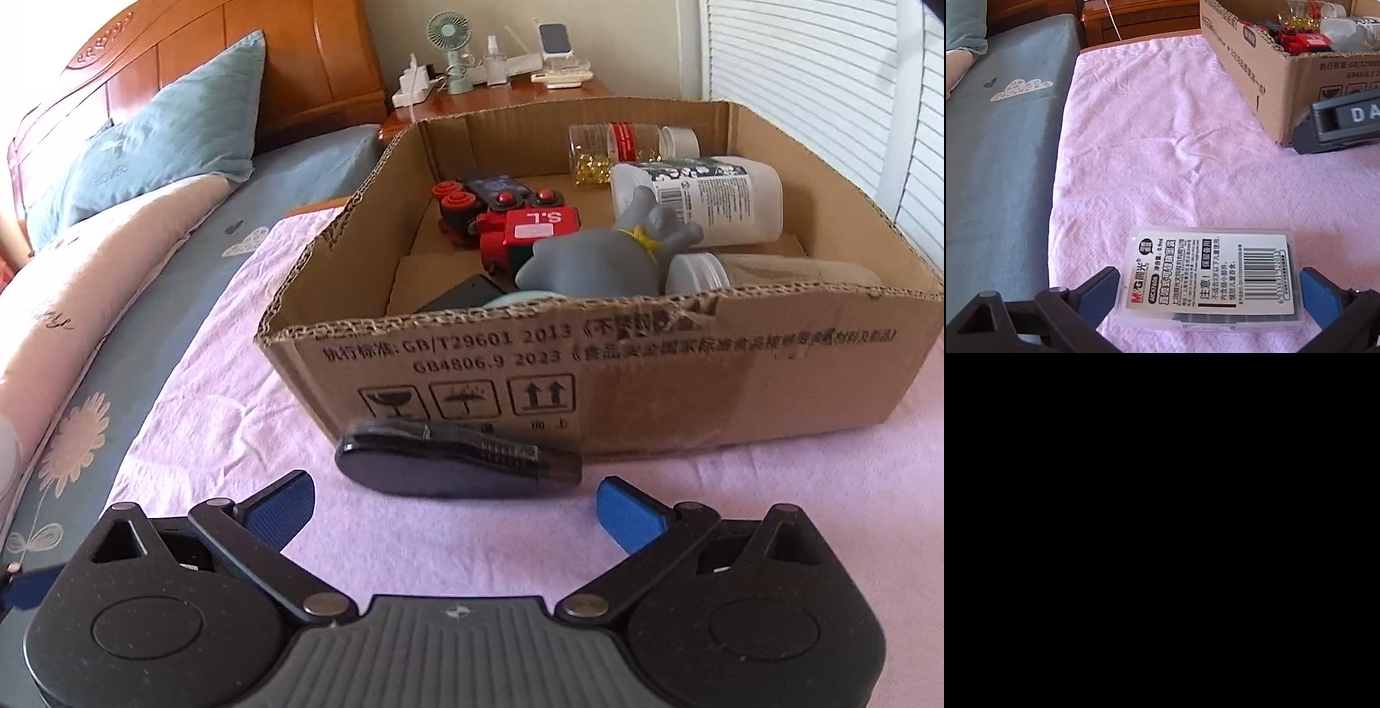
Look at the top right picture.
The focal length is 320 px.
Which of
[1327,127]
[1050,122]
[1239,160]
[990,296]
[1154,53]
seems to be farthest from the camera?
[1050,122]

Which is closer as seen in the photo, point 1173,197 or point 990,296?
point 990,296

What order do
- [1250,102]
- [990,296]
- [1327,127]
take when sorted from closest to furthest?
[990,296]
[1327,127]
[1250,102]

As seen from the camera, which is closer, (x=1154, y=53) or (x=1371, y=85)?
(x=1371, y=85)

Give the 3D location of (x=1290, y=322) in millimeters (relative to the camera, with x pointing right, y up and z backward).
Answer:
(53, -63, -119)

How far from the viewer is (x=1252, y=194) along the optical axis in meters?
0.205

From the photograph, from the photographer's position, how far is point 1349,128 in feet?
0.389

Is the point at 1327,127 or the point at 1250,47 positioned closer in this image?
the point at 1327,127

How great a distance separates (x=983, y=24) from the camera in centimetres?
73.9

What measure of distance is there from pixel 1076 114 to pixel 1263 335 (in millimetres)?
247

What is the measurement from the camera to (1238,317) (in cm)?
12.6

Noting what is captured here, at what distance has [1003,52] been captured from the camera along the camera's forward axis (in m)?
0.729

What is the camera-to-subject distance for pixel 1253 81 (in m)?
0.242

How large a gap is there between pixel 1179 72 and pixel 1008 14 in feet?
2.878

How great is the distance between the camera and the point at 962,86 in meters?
0.623

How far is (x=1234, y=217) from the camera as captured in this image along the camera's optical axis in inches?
7.61

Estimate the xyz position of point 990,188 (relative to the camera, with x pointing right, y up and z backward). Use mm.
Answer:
(-223, -12, -368)

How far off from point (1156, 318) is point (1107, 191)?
0.110 metres

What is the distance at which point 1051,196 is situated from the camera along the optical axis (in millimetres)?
363

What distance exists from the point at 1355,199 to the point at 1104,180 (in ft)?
0.580

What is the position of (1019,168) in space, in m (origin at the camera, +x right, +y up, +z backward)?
(-0.188, 0.011, -0.389)

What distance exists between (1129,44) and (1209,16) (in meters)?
0.126

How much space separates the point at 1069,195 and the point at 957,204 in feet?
0.788
